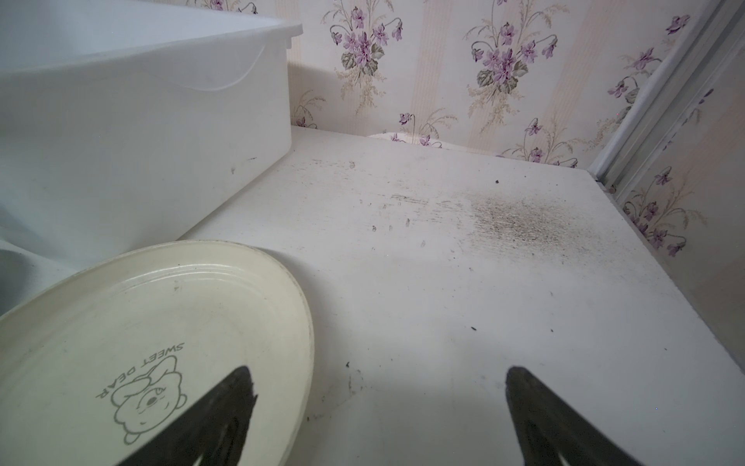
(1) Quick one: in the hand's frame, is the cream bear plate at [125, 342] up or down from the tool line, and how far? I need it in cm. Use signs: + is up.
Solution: -5.8
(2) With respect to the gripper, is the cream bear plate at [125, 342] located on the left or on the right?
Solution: left
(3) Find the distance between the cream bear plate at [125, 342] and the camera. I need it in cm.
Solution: 18.2
